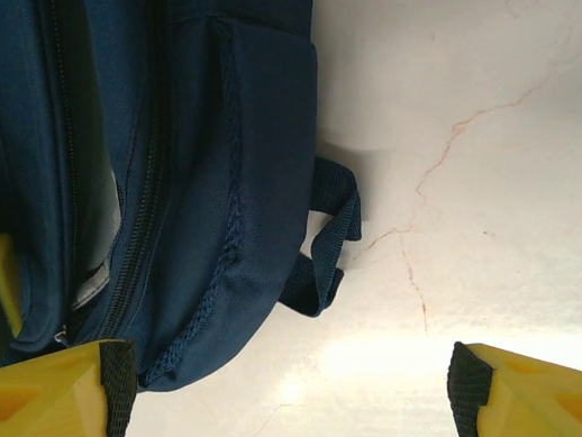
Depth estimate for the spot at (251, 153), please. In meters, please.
0.145
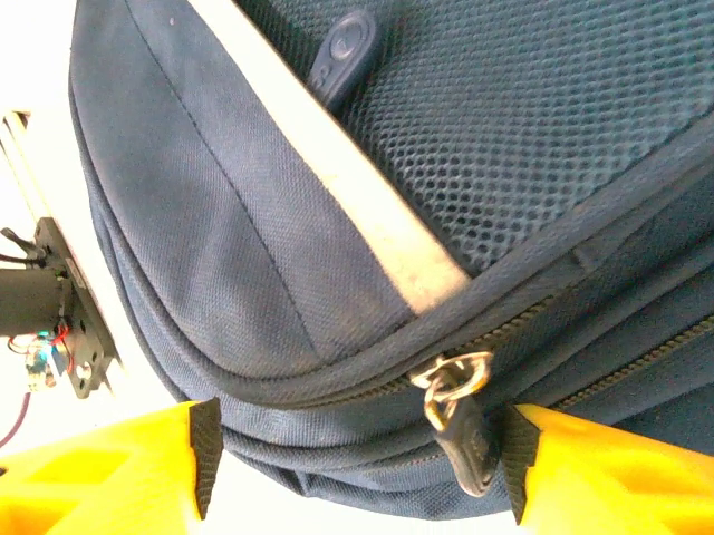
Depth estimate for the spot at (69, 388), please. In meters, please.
0.423
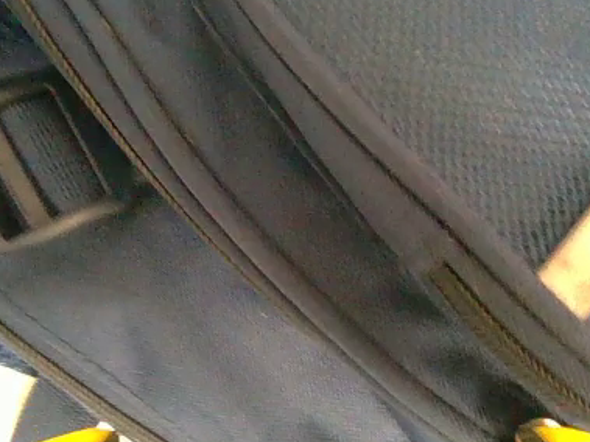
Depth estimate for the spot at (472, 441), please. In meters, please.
0.105
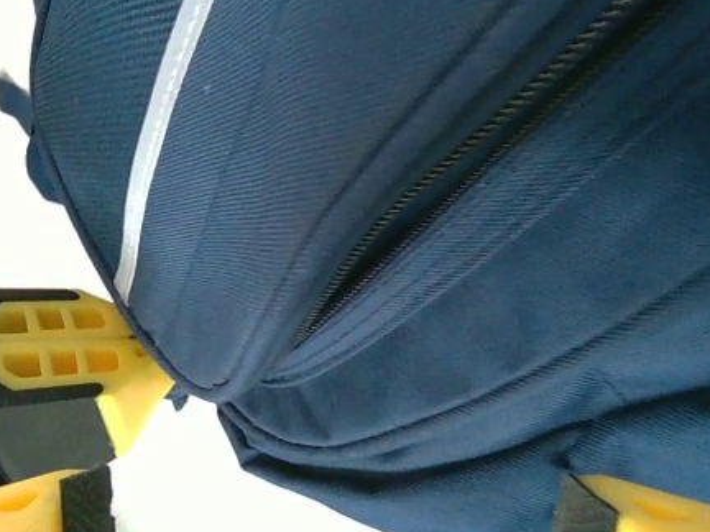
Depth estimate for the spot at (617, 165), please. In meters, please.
0.109
